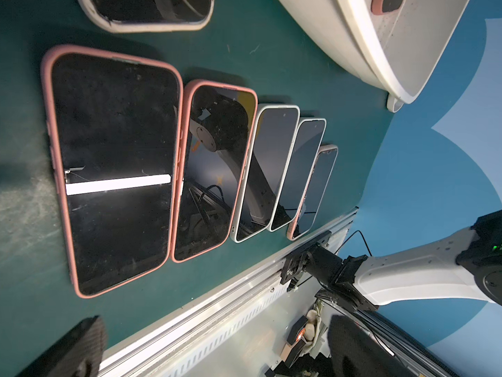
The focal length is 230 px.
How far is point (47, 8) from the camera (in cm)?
10.1
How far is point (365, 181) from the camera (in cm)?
63.6
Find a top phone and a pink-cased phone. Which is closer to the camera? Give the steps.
Top phone: pixel (112, 96), depth: about 12.6 cm
Pink-cased phone: pixel (61, 50), depth: about 10.4 cm
Compare the depths: 10.4 < 12.6
Closer to the camera: pink-cased phone
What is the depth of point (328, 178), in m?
0.404
